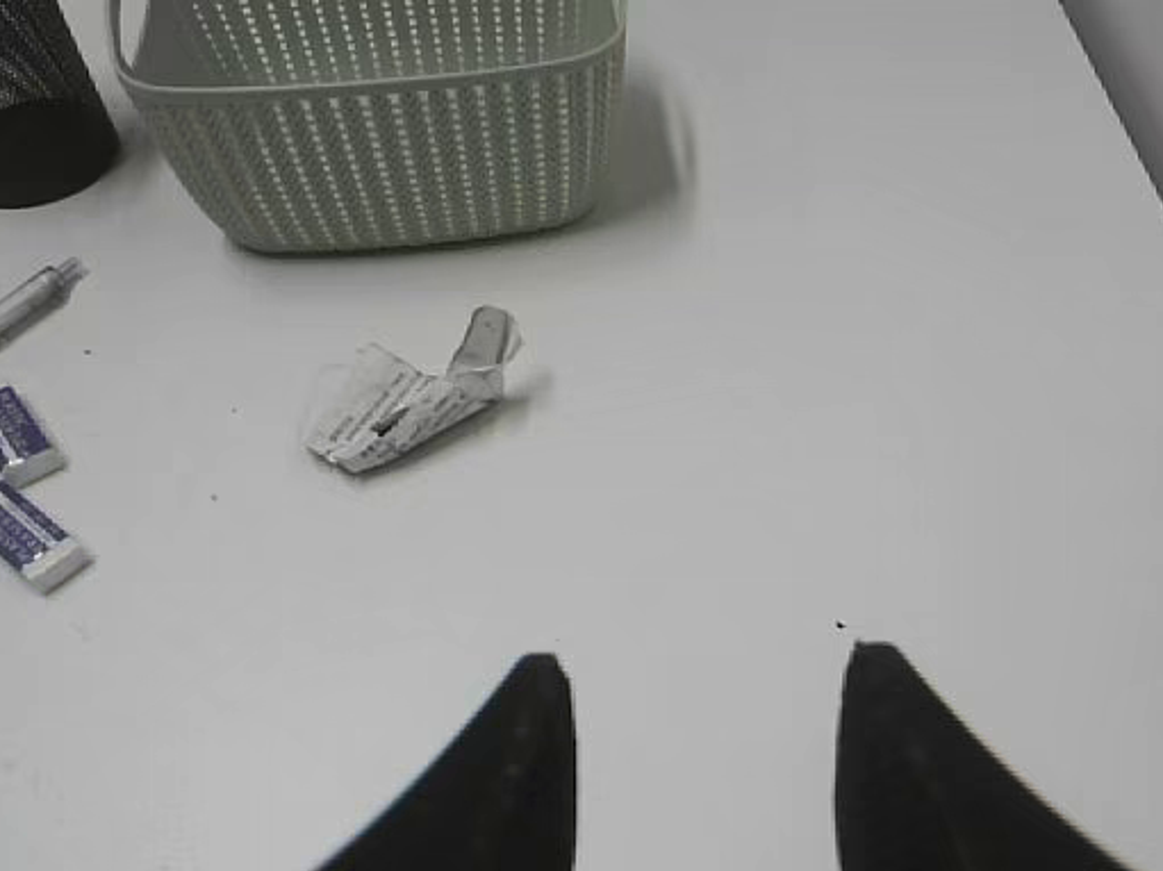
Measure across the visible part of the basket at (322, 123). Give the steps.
Actual size ≈ 18.4 cm
Edges: (149, 126), (611, 126)
Size in the image = 611 − 149 = 462 px
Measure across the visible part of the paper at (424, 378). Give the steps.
Actual size ≈ 9.3 cm
Edges: (307, 444), (515, 328)
Size in the image = √((515 − 307)² + (444 − 328)²) = 238 px
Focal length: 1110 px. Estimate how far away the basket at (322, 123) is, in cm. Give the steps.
Depth = focal length × actual size / size in the image = 1110 × 18.4 / 462 = 44.2 cm
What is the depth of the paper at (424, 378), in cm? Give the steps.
Depth = focal length × actual size / size in the image = 1110 × 9.3 / 238 = 43.4 cm
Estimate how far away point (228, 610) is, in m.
0.390
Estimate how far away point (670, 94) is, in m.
0.593
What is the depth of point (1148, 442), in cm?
44.5
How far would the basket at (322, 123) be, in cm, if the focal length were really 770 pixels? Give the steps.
Depth = focal length × actual size / size in the image = 770 × 18.4 / 462 = 30.7 cm
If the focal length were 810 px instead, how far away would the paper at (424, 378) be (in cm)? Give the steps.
Depth = focal length × actual size / size in the image = 810 × 9.3 / 238 = 31.7 cm
